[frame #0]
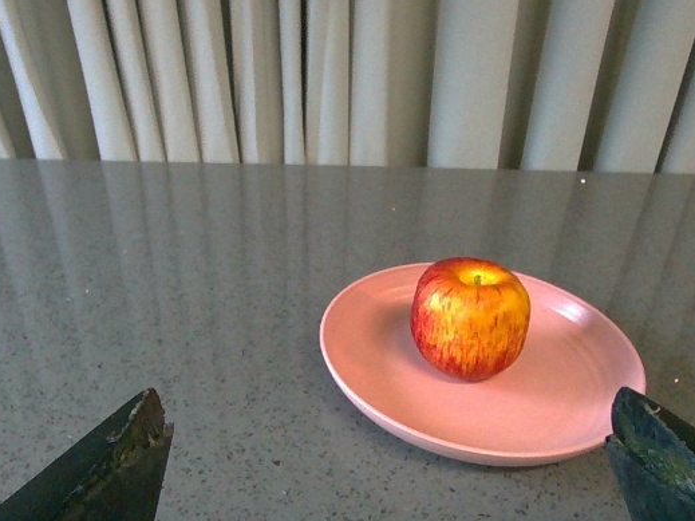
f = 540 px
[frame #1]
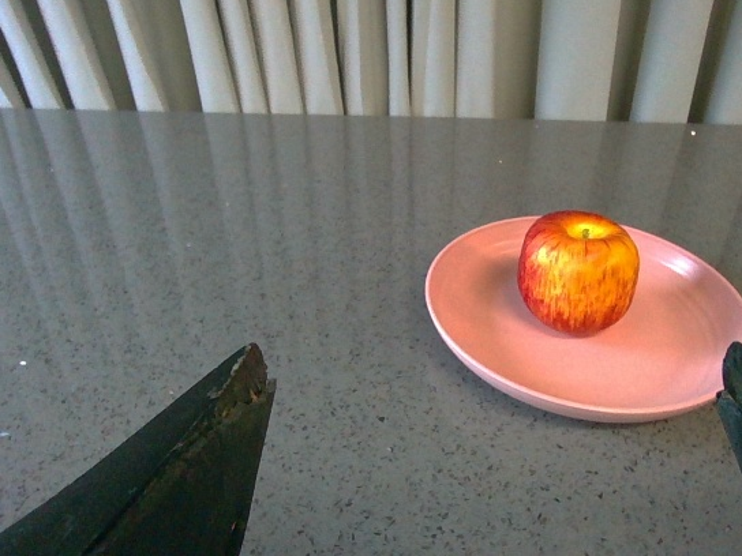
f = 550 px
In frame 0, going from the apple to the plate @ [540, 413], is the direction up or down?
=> down
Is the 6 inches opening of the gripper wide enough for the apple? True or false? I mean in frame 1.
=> true
